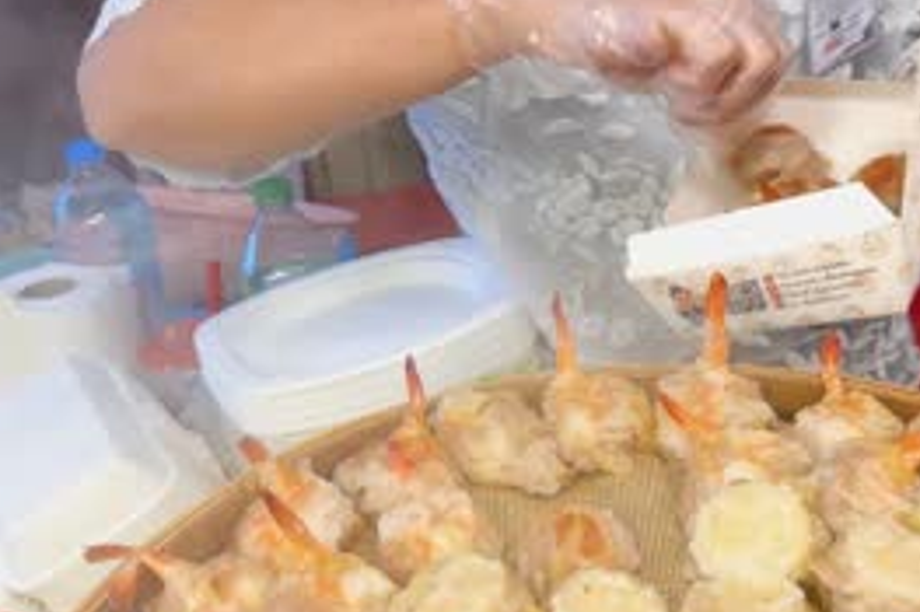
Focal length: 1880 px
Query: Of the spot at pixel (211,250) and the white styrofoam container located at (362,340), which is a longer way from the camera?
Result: The spot at pixel (211,250)
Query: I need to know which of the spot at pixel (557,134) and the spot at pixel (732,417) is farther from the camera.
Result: The spot at pixel (557,134)
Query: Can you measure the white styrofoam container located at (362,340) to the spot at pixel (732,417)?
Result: Approx. 288 millimeters
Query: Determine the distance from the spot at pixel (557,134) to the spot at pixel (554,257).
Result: Approx. 84 millimeters
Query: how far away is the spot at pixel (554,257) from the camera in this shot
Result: Approx. 1168 millimeters
